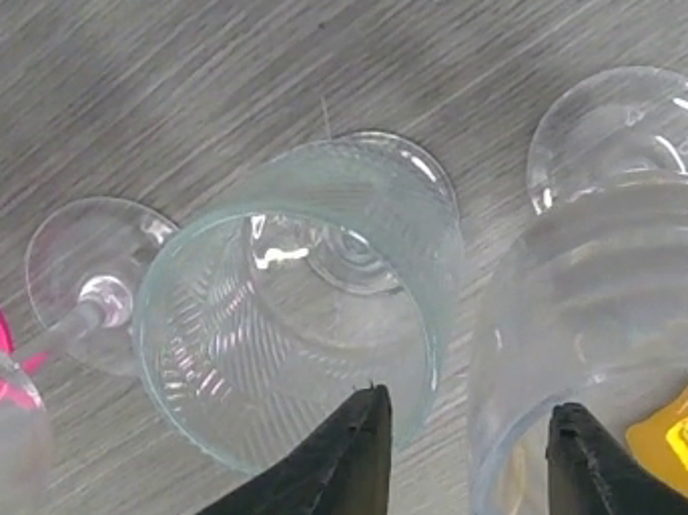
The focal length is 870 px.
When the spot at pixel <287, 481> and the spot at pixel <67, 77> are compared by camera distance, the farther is the spot at pixel <67, 77>.
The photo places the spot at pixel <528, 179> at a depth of 28.1 cm.
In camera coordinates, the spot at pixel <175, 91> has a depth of 29.8 cm.
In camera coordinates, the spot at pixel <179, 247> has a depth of 18.8 cm.
